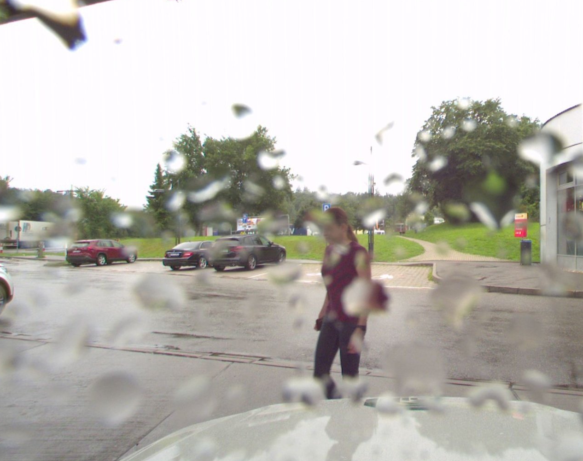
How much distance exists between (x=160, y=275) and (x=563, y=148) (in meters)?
17.0

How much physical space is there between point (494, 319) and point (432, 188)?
42101mm

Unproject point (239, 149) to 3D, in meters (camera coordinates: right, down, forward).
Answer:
(-5.64, -9.73, 57.14)

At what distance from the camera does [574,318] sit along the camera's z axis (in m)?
6.78

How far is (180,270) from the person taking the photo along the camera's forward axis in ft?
80.3

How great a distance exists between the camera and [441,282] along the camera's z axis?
12.3 meters

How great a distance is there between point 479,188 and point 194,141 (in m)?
34.7

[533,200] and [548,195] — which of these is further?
[533,200]

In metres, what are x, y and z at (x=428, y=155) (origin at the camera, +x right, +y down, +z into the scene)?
(13.81, -7.43, 42.80)

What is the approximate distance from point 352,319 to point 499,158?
4129cm

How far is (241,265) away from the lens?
2137 cm

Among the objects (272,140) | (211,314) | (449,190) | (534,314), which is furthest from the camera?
(272,140)

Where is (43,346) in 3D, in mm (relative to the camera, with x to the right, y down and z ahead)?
(-3237, 1566, 7072)

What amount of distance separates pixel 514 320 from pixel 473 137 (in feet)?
118

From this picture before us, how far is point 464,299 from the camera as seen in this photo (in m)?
9.37

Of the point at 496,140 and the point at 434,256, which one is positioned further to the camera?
the point at 496,140

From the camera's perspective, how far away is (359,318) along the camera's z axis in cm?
310

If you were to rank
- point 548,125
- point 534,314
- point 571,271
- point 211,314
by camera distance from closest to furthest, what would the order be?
1. point 534,314
2. point 211,314
3. point 571,271
4. point 548,125

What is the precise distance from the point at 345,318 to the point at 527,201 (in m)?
39.1

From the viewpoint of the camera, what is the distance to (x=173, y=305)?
34.9 feet

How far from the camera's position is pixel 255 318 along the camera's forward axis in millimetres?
8539

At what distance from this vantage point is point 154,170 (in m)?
52.3

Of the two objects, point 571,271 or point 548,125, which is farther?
point 548,125
